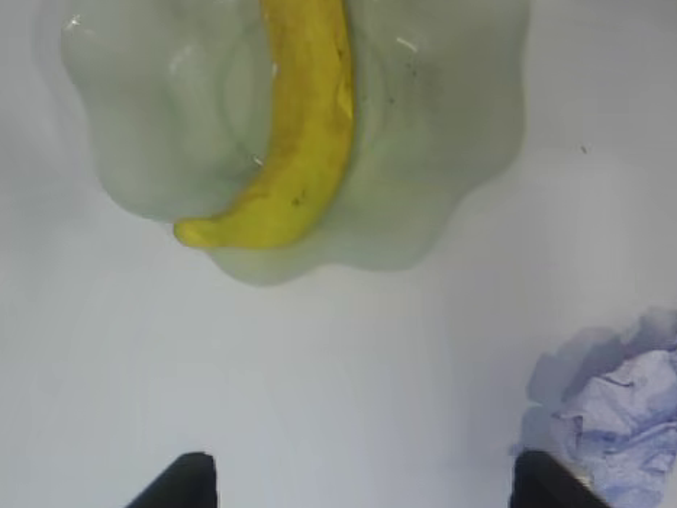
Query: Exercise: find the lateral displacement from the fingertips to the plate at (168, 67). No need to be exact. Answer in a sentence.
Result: Compared with the fingertips, the plate at (168, 67) sits off to the side by 4 in to the left.
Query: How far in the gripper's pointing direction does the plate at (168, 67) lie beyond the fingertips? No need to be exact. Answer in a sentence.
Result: The forward distance from the fingertips along the approach axis to the plate at (168, 67) is 12 in.
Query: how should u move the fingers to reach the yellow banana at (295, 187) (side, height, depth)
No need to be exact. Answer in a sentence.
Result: To land the fingertips on the yellow banana at (295, 187), translate the gripper 1 in to the left, 0 in up and 9 in forward.
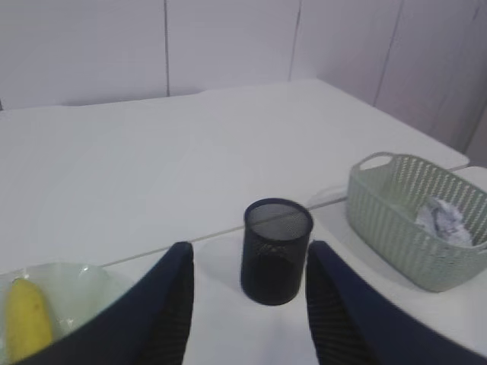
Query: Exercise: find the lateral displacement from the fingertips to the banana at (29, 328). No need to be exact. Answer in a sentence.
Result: Compared with the fingertips, the banana at (29, 328) sits off to the side by 8 in to the left.
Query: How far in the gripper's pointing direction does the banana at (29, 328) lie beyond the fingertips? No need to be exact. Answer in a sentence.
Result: The forward distance from the fingertips along the approach axis to the banana at (29, 328) is 7 in.
